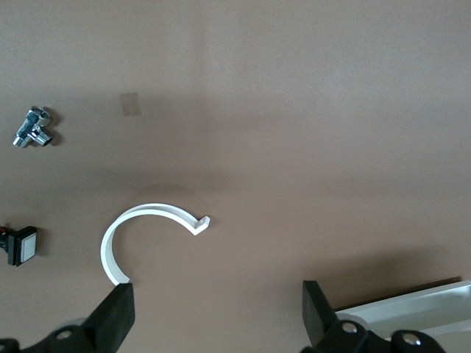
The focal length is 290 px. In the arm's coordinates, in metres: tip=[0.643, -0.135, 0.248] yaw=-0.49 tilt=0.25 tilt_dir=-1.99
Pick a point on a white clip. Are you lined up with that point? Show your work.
White clip: at (126, 218)
Where the gripper would land: (226, 164)
Gap right in the picture ≈ -0.146 m
Gap up in the picture ≈ -0.072 m
Picture right, in the arm's axes = (cos(yaw), sin(yaw)) = (cos(-0.49), sin(-0.49)) = (0.882, -0.471)
Picture up, in the arm's axes = (-sin(yaw), cos(yaw)) = (0.471, 0.882)
Move = gap right × picture right + gap up × picture up = -0.146 × (0.882, -0.471) + (-0.072) × (0.471, 0.882) = (-0.163, 0.005) m
Target = tip + move = (0.643, -0.135) + (-0.163, 0.005) = (0.480, -0.130) m
Distance to move = √((-0.163)² + 0.005²) = 0.163 m
Lined up (within 0.02 m)? 0.163 ≥ 0.02, so no
